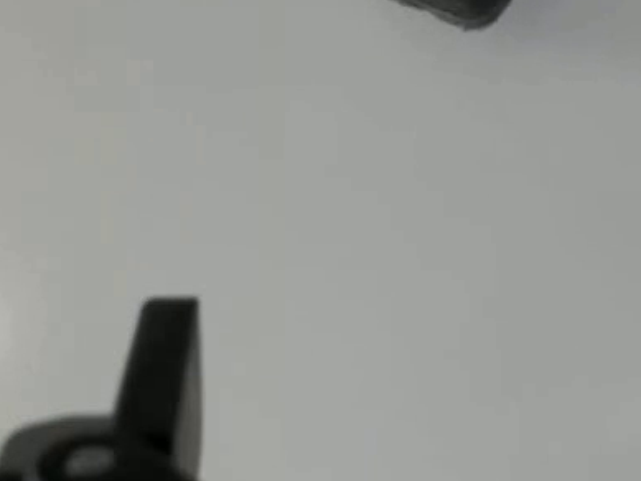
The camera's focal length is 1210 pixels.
Of the surface at <170, 345> and the surface at <590, 66>, the more distant from the viewpoint is the surface at <590, 66>.
Of the surface at <580, 384> and the surface at <84, 25>, the more distant from the viewpoint is the surface at <84, 25>.
The surface at <259, 435> appears at a camera distance of 36.3 cm.
In camera coordinates, the surface at <53, 359> has a depth of 38.1 cm.
The depth at the surface at <190, 76> is 39.7 cm.
distance from the surface at <170, 345> to the surface at <190, 76> is roughly 26.6 cm
